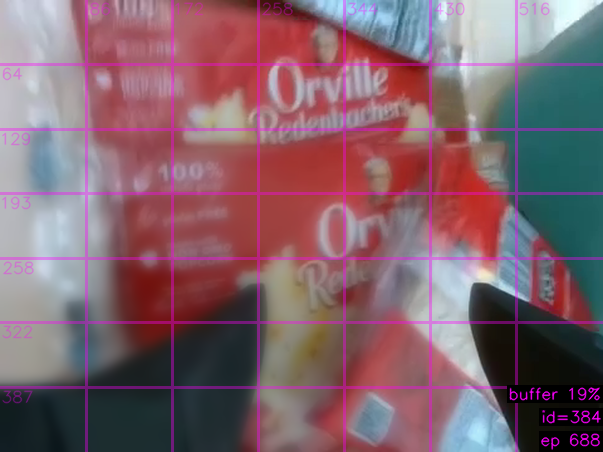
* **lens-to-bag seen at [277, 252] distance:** 11.7 centimeters
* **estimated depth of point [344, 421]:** 10.9 centimeters
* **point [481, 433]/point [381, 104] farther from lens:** point [381, 104]
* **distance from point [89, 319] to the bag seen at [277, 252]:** 5.0 centimeters
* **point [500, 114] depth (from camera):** 19.9 centimeters
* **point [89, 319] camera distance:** 10.6 centimeters
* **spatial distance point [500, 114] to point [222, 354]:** 18.8 centimeters
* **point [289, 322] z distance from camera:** 11.6 centimeters
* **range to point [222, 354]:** 7.4 centimeters
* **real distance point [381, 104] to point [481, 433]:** 12.5 centimeters
